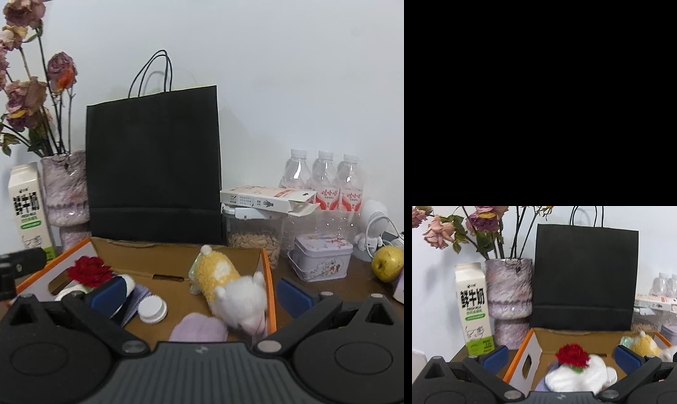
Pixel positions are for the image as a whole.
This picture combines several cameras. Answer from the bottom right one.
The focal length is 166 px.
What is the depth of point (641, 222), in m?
0.45
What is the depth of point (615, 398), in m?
0.06
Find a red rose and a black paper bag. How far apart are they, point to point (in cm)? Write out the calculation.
Red rose: at (573, 355), depth ≈ 25.7 cm
Black paper bag: at (584, 277), depth ≈ 38.5 cm
Difference in the image plane ≈ 15.0 cm
Depth difference = 38.5 − 25.7 = 12.8 cm
Distance = √(difference in the image plane² + depth difference²) = √(15.0² + 12.8²) = 19.7 cm
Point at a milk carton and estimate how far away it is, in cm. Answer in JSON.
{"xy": [473, 306], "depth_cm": 34.7}
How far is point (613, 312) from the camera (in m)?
0.40
